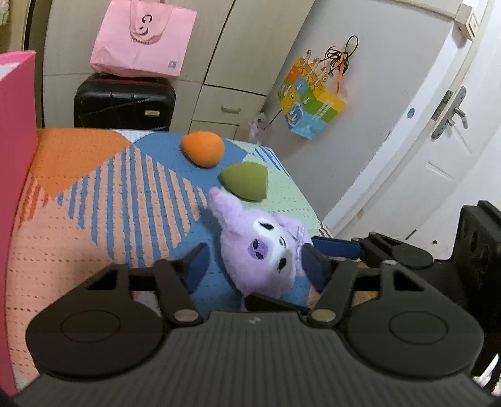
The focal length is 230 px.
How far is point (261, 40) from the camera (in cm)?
85.2
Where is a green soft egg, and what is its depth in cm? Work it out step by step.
Location: (246, 181)
Edge pixels: (221, 181), (268, 181)
Apparent size = 268 - 221 = 47 px
Physical size ≈ 5.1 cm
Distance = focal length · physical size / apparent size = 230 · 5.1 / 47 = 25.0 cm
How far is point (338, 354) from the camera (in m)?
0.04
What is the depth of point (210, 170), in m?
0.27
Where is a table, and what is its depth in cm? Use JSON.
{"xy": [93, 203], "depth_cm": 17.1}
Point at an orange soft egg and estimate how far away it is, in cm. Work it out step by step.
Location: (203, 148)
Edge pixels: (181, 149), (224, 149)
Apparent size = 224 - 181 = 43 px
Physical size ≈ 5.1 cm
Distance = focal length · physical size / apparent size = 230 · 5.1 / 43 = 27.3 cm
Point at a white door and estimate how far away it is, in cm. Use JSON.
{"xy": [438, 125], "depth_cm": 55.0}
